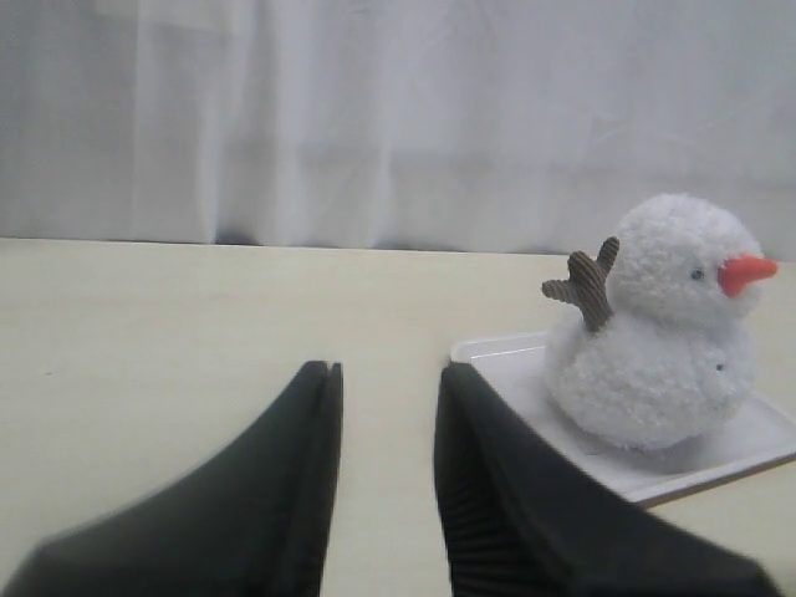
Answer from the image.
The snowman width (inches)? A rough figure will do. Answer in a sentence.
Measured across, the snowman comes to 7 inches.

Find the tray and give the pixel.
(498, 355)

